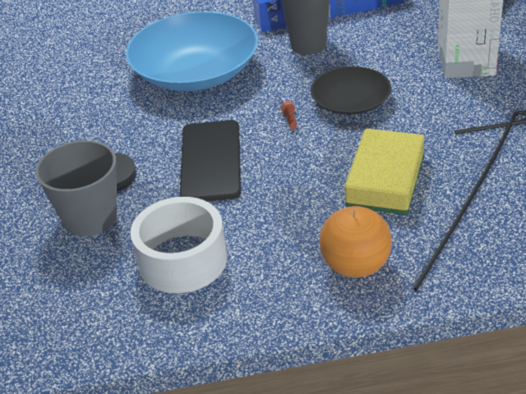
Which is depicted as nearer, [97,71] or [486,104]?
[486,104]

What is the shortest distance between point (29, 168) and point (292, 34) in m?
0.387

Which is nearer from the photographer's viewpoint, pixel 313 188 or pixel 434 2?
pixel 313 188

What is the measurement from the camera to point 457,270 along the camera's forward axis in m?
0.940

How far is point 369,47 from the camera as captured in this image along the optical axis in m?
1.265

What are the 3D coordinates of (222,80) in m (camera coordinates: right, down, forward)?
(-0.051, -0.147, 1.185)

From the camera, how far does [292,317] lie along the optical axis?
0.911m

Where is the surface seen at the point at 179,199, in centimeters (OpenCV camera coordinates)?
(-8.7, 0.2, 98.5)

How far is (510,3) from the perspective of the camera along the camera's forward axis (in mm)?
1320

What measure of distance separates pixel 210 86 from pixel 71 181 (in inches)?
9.40

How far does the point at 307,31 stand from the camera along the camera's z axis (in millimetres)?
1235

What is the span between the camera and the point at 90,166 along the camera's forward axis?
3.421 ft

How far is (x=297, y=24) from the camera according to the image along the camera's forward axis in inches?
48.42

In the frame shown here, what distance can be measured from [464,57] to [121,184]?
17.90 inches

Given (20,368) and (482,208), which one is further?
(482,208)

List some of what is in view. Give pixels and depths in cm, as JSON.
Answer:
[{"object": "cup", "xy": [78, 171], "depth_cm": 104.5}, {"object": "phone", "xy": [210, 161], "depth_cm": 109.3}]

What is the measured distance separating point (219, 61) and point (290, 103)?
158mm

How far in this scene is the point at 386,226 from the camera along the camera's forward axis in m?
0.923
